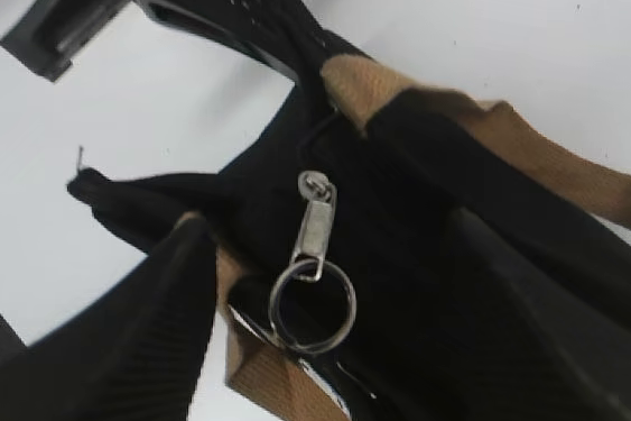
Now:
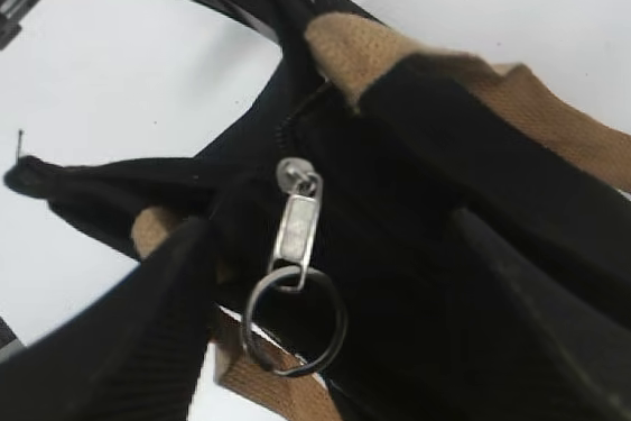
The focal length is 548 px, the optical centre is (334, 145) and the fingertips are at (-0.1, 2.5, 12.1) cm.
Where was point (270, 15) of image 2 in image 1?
[289, 56]
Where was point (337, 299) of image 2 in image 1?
[348, 285]
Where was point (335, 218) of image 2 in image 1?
[345, 223]
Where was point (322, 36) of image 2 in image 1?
[335, 73]
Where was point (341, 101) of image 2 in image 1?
[350, 126]
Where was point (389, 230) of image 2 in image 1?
[391, 230]
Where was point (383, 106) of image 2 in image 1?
[387, 130]
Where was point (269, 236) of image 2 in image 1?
[290, 235]
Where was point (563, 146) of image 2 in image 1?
[541, 175]
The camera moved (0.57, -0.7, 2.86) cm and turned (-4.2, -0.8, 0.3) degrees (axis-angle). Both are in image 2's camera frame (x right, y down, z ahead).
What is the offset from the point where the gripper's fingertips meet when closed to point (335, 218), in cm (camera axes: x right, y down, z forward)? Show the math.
In image 1: (345, 223)
Lens distortion: small
Corrected for the turn = (345, 223) rotated by (4.2, 0.8, -0.3) degrees = (353, 182)
Disparity in y = 182 - 218 = -36 px
Pixels from centre = 182 - 145 = 37 px
Depth = (focal length · move down - pixels from centre · move ahead) / disparity = (548 · (-0.7) - 37 · 2.86) / (-36) = (-383.6 - 105.82) / (-36) = -489.42 / (-36) = 13.6 cm
Right of the camera = (x - centre x) · depth / focal length = (335 - 334) · 13.6 / 548 = 0.0 cm
Down from the camera = (y - centre y) · depth / focal length = (218 - 145) · 13.6 / 548 = 1.8 cm
From the fingertips = (right, down, depth) - fingertips = (0.0, 1.8, 13.6) - (-0.1, 2.5, 12.1) = (0.1, -0.7, 1.5) cm
Would the fingertips close on that exact spot? no
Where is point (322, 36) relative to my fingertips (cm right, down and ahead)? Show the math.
In image 1: (335, 73)
Lens distortion: small
Corrected for the turn = (335, 73) rotated by (4.2, 0.8, -0.3) degrees = (342, 32)
Disparity in x = 342 - 322 = 20 px
Pixels from centre = 342 - 334 = 8 px
Depth = (focal length · move right - pixels from centre · move ahead) / disparity = (548 · 0.57 - 8 · 2.86) / 20 = (312.36 - 22.88) / 20 = 289.48 / 20 = 14.5 cm
Right of the camera = (x - centre x) · depth / focal length = (322 - 334) · 14.5 / 548 = -0.3 cm
Down from the camera = (y - centre y) · depth / focal length = (36 - 145) · 14.5 / 548 = -2.9 cm
From the fingertips = (right, down, depth) - fingertips = (-0.3, -2.9, 14.5) - (-0.1, 2.5, 12.1) = (-0.2, -5.4, 2.4) cm
Would the fingertips close on that exact spot? no
